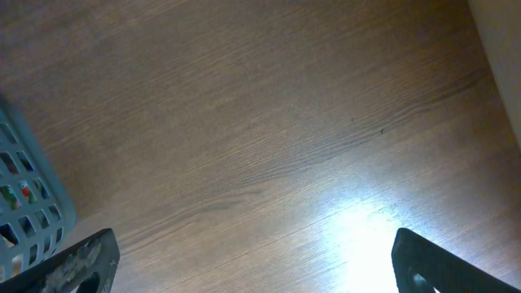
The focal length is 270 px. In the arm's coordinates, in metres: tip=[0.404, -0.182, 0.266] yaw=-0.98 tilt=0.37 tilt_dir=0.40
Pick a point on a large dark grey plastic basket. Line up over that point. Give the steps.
Large dark grey plastic basket: at (41, 222)
Spot straight below the gripper: (244, 158)
Error right in the picture ≈ -0.225 m
Error up in the picture ≈ -0.063 m
Picture right, in the arm's axes = (cos(yaw), sin(yaw)) = (cos(-0.98), sin(-0.98)) = (0.557, -0.830)
Picture up, in the arm's axes = (-sin(yaw), cos(yaw)) = (0.830, 0.557)
Move = error right × picture right + error up × picture up = -0.225 × (0.557, -0.830) + (-0.063) × (0.830, 0.557) = (-0.178, 0.152) m
Target = tip + move = (0.404, -0.182) + (-0.178, 0.152) = (0.226, -0.030) m
Length of the move = √((-0.178)² + 0.152²) = 0.234 m
Already lined up (within 0.02 m)? 0.234 ≥ 0.02, so no
